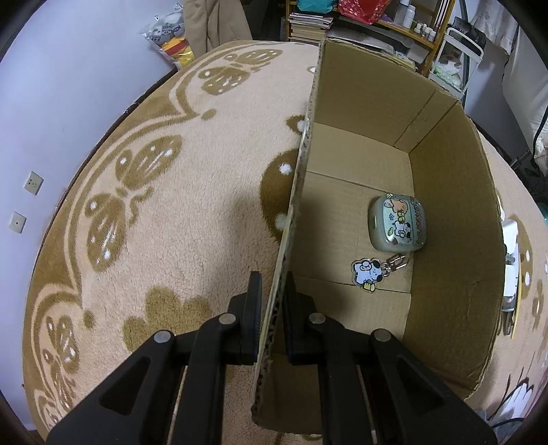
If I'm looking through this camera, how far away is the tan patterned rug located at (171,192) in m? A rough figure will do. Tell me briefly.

Roughly 0.21 m.

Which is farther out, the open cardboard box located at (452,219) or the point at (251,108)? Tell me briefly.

The point at (251,108), I'd say.

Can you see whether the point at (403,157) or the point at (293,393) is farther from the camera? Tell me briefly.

Farther: the point at (403,157)

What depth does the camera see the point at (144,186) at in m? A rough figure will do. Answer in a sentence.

The camera is 0.21 m from the point at (144,186).

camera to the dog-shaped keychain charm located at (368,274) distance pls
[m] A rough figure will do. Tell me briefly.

Approximately 0.17 m.

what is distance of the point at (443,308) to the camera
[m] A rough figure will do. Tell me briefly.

Depth: 0.12 m.

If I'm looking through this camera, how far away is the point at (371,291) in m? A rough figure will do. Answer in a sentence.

The depth is 0.17 m.

